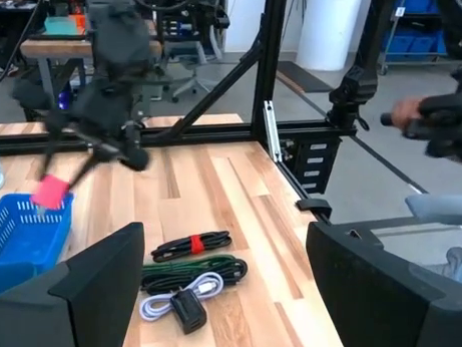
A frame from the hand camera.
the small black plug-in charger block located at (189, 311) physical width:
33 mm.
the small black plug-in charger block located at (189, 311) major axis length:
48 mm.
distance camera to the small black plug-in charger block located at (189, 311):
385 mm.
